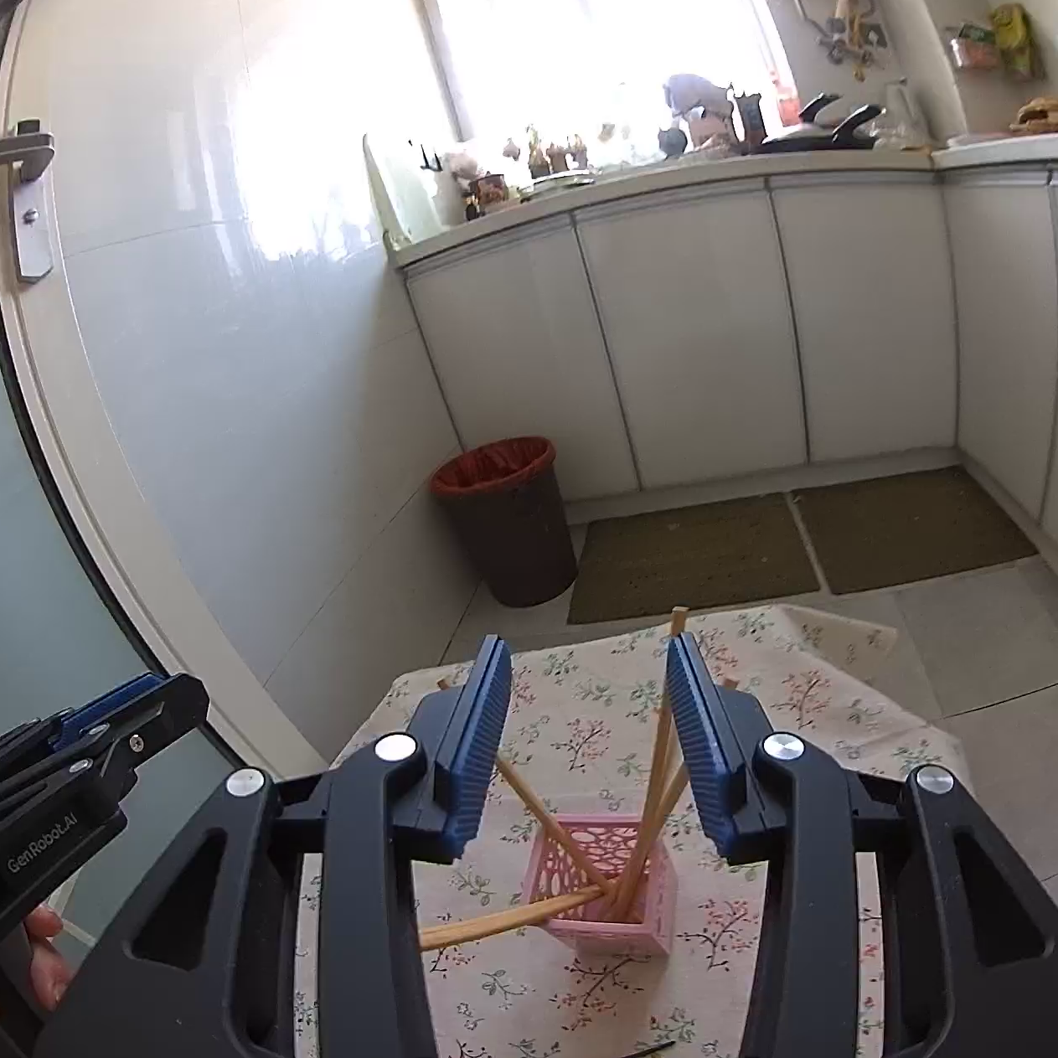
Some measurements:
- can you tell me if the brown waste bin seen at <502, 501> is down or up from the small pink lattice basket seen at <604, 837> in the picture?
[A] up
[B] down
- A
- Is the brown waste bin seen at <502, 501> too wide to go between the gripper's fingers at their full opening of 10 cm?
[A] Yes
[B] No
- A
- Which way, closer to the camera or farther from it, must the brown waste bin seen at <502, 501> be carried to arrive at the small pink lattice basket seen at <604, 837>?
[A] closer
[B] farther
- A
